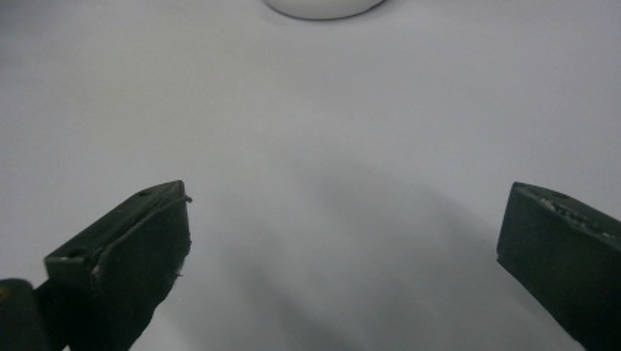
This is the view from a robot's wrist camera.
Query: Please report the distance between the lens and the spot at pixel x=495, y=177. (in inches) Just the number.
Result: 6.0
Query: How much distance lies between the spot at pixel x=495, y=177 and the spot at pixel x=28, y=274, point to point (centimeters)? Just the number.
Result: 22.1
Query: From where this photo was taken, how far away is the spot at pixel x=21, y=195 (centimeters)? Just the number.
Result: 16.9
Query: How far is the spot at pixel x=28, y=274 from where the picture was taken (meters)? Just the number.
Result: 0.142
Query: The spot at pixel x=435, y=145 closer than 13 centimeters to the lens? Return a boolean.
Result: false
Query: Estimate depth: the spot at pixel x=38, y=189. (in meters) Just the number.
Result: 0.170
